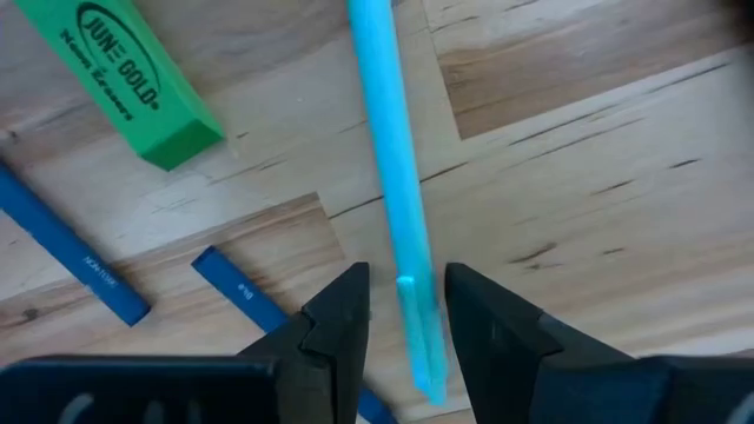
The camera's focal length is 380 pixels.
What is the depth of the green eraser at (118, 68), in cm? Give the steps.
Actual span ≈ 2.1 cm
Edges: (89, 93), (157, 37)
Apparent span = √((157 − 89)² + (93 − 37)²) = 88 px
Depth = focal length × actual span ÷ apparent span = 380 × 2.1 ÷ 88 = 9.1 cm
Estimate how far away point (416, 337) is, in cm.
11.0
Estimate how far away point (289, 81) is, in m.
0.09
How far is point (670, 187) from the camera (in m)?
0.09
